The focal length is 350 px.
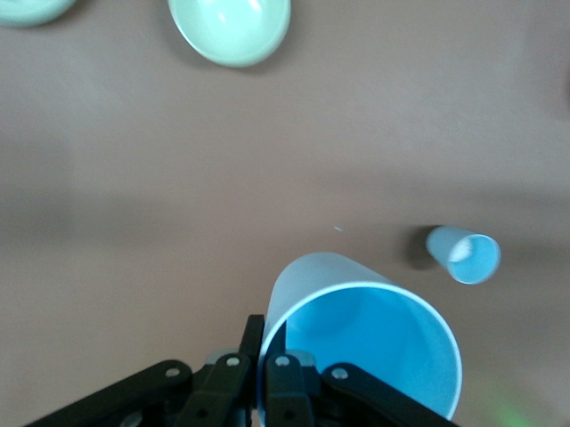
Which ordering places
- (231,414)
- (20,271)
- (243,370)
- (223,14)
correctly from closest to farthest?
(231,414)
(243,370)
(223,14)
(20,271)

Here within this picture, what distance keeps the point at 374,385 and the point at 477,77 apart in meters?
0.54

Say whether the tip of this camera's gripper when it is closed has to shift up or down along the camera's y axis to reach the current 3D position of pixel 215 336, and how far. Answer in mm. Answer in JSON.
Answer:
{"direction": "down", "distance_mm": 134}

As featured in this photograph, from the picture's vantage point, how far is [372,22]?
0.47 metres

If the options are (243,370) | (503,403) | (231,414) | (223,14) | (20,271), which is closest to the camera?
(231,414)

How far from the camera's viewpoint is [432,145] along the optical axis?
1.730 ft

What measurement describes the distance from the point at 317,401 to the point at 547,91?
24.72 inches

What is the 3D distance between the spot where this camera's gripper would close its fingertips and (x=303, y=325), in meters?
0.06

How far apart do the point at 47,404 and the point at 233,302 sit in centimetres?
34.7

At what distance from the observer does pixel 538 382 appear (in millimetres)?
688

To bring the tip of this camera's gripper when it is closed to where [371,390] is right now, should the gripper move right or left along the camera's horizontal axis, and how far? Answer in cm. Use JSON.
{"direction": "right", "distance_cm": 3.5}

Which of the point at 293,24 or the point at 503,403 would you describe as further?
the point at 503,403

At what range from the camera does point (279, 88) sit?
476mm

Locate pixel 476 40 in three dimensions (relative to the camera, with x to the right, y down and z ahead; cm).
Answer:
(27.2, -25.6, 49.5)

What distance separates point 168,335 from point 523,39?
70.4 centimetres

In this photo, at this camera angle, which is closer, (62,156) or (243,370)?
(243,370)

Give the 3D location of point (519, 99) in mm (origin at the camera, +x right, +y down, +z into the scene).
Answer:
(357, -182, 526)

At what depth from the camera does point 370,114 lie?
1.647 ft

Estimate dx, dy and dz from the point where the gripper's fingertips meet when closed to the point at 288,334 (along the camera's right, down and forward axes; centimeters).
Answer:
(1.1, 1.0, 5.0)

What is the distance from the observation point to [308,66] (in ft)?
1.55

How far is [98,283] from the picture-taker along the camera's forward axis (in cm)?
51.4

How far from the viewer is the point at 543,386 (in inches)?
27.29

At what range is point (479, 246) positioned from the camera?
523mm

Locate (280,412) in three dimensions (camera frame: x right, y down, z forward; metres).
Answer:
(-0.002, 0.049, 0.087)

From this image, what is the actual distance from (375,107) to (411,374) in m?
0.42

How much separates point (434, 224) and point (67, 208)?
556mm
